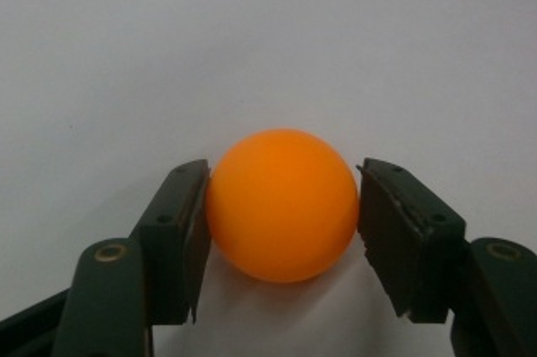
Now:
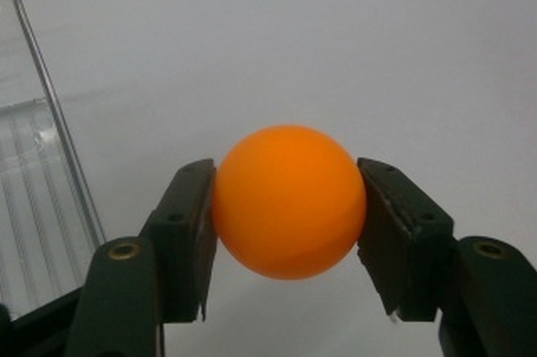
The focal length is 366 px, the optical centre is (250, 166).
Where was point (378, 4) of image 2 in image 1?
out of view
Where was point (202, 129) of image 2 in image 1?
out of view
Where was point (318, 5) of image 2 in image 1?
out of view
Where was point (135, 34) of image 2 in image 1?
out of view
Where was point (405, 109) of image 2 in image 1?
[339, 29]
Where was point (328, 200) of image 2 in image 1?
moved
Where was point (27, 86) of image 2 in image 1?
out of view
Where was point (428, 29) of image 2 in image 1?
out of view
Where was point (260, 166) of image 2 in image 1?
moved
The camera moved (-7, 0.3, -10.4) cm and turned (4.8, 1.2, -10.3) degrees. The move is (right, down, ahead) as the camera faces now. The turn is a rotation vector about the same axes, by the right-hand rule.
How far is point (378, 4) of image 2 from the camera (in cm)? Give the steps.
In image 1: out of view, so can't triangulate
Estimated depth ≈ 33.2 cm
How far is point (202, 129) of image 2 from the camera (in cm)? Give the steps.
In image 1: out of view, so can't triangulate
Estimated depth ≈ 23.0 cm
